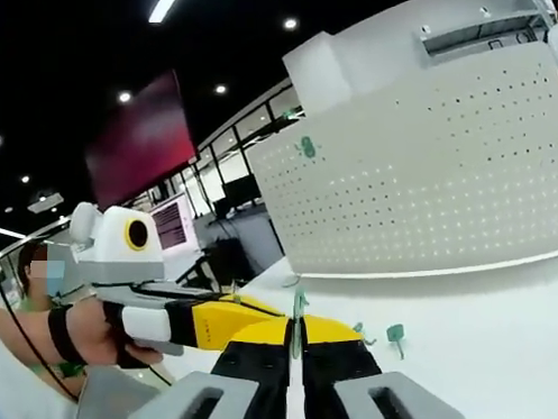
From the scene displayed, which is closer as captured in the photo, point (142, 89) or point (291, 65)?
point (142, 89)

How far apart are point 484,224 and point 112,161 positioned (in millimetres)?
1153

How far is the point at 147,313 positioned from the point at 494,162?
0.457m

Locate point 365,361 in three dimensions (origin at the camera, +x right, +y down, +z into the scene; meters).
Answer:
(0.028, 0.052, 0.065)

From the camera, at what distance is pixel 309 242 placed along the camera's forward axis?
1.898ft

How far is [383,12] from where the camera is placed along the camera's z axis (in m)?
1.907

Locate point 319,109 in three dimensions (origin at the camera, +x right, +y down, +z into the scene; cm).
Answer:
(48.5, -123.2, 271.2)

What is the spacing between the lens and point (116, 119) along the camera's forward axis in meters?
0.737

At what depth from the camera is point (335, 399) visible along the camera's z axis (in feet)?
0.157

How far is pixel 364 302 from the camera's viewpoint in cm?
41.6

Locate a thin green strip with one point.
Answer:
(296, 308)

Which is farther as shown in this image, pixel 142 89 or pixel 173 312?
pixel 142 89

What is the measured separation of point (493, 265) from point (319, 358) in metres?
0.444

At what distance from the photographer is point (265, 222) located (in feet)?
7.845

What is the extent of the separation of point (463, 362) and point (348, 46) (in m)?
3.216

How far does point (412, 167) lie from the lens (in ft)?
1.169

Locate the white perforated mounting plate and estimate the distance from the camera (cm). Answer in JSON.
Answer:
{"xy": [438, 187], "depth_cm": 33.5}

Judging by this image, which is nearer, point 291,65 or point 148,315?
point 148,315

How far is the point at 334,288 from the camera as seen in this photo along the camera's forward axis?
1.695ft
